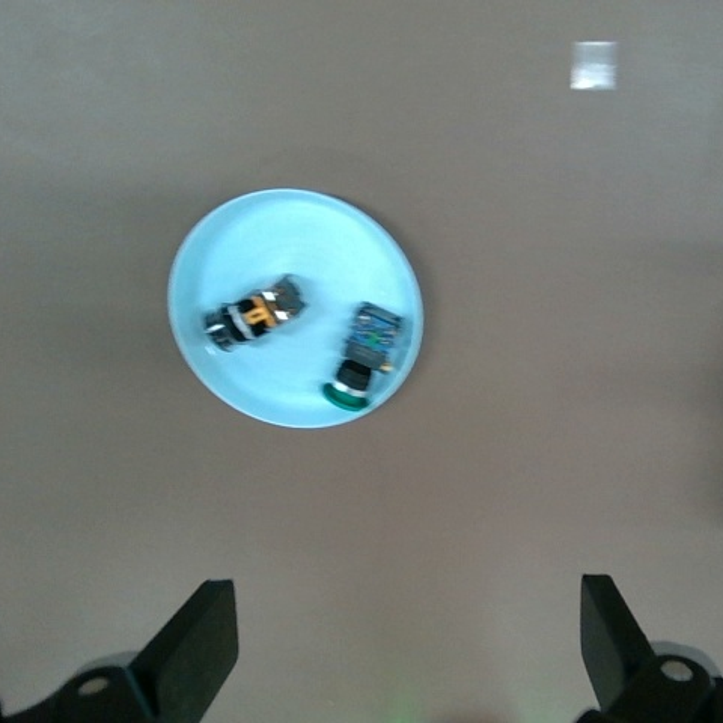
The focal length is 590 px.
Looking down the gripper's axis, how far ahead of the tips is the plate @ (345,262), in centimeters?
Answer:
Estimated 28.4 cm.
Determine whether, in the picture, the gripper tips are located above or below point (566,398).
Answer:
The gripper tips appear below point (566,398) in the picture.
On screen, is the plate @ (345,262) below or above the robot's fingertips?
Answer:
In the photo, the plate @ (345,262) is above the robot's fingertips.
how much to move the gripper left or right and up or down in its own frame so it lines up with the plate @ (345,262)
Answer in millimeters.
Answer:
It's 68 mm to the left and 117 mm up.
